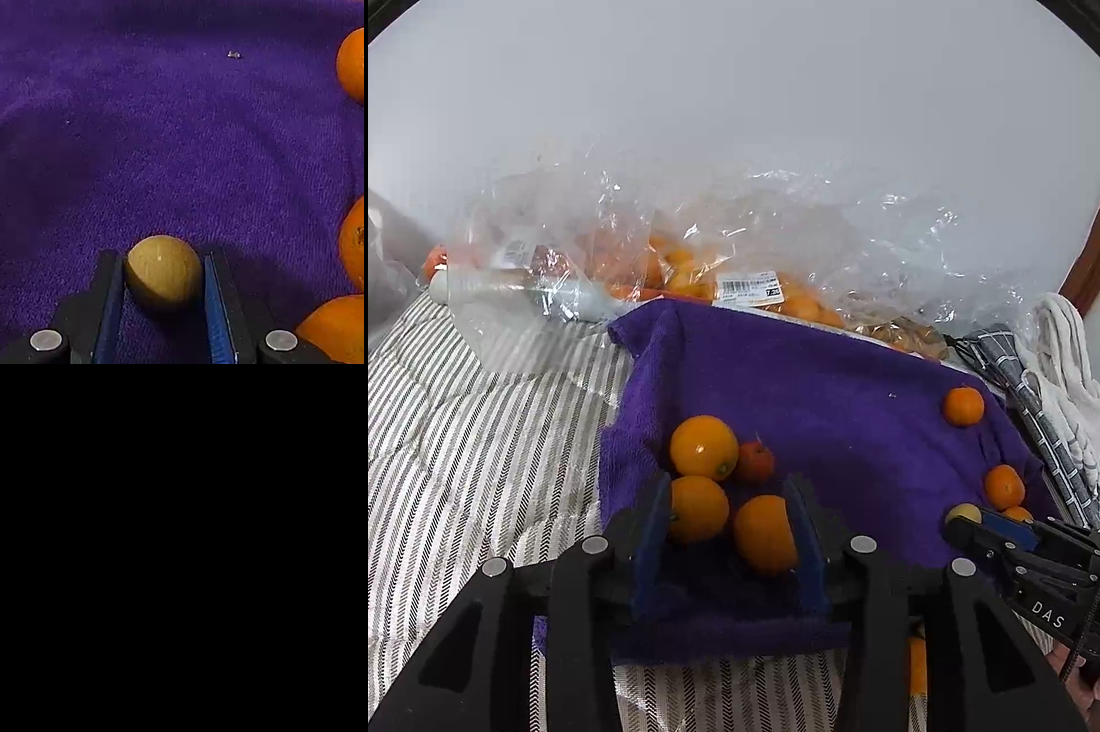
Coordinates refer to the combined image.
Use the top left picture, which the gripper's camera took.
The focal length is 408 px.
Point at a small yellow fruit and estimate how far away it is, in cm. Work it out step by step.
Pixel: (164, 271)
Endpoints: (164, 235), (164, 312)
Apparent span = 312 − 235 = 77 px
Actual span ≈ 2.3 cm
Depth = focal length × actual span / apparent span = 408 × 2.3 / 77 = 12.2 cm
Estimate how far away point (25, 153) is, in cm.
17.8
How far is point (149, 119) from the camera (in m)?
0.184
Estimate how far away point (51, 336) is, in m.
0.079
